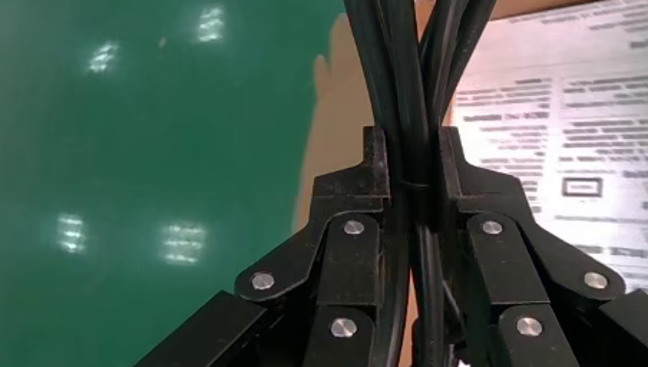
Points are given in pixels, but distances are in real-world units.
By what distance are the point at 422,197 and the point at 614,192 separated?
18.3cm

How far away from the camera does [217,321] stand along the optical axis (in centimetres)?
10.4

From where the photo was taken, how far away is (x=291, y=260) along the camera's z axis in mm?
117

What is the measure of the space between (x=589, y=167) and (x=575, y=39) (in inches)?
2.79

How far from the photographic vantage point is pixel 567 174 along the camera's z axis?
314mm

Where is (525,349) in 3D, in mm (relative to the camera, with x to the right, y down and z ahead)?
(30, 24, 92)

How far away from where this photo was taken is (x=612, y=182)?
29.8 centimetres

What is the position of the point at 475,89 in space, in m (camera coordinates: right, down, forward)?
(0.089, -0.055, 0.359)

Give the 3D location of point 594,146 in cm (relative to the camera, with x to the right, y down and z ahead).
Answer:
(13.8, -1.9, 30.6)

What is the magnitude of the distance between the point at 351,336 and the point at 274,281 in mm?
21

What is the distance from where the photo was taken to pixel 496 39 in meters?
0.35

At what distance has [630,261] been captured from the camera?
0.29 metres

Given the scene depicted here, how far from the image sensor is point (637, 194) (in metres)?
0.29

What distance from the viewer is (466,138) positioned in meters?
0.36

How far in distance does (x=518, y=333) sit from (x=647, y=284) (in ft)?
0.73

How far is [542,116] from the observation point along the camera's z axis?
0.33 m
